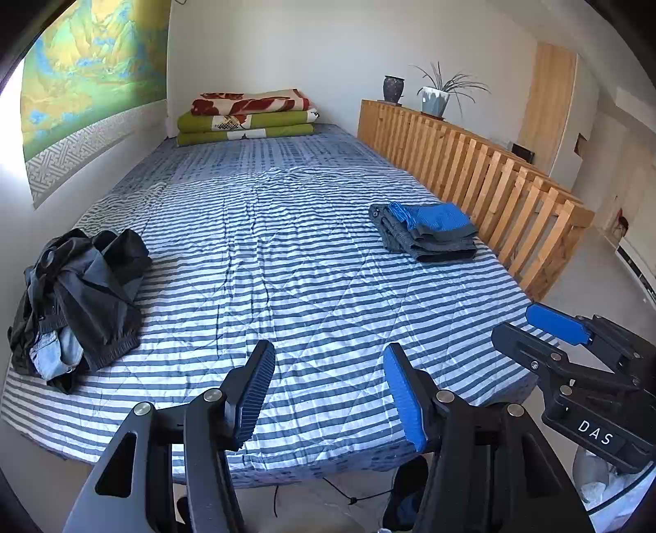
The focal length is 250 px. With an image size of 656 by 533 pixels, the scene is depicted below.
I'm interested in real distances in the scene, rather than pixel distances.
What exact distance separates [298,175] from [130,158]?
37.20 inches

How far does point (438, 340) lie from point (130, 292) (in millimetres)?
524

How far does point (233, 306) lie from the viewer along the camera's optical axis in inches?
14.95

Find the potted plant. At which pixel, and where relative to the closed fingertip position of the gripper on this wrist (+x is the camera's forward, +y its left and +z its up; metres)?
[437,96], offset (0.612, -0.434, 0.767)

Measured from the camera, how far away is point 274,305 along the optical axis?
1.275ft

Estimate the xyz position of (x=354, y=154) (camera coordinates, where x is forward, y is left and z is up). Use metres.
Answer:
(1.017, -0.115, 0.554)

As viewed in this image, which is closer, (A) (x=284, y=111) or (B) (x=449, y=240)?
(B) (x=449, y=240)

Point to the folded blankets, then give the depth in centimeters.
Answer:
(248,119), 109.7 centimeters

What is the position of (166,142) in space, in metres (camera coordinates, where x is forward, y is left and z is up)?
(1.202, 1.054, 0.895)

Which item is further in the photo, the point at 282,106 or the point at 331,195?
the point at 282,106

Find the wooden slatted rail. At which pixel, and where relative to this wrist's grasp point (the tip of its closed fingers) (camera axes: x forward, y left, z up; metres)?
[492,176], offset (0.389, -0.430, 0.305)

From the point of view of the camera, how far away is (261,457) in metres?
0.227

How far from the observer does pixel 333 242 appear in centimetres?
51.3

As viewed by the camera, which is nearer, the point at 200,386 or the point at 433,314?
the point at 200,386

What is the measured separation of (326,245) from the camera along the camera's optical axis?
506 millimetres

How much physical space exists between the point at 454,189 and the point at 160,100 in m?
1.651

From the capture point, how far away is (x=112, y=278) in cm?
29.8

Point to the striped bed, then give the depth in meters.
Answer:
(312, 263), 0.465 meters

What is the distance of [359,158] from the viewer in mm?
981

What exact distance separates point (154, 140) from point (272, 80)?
32.51 inches

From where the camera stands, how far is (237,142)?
1.121 metres
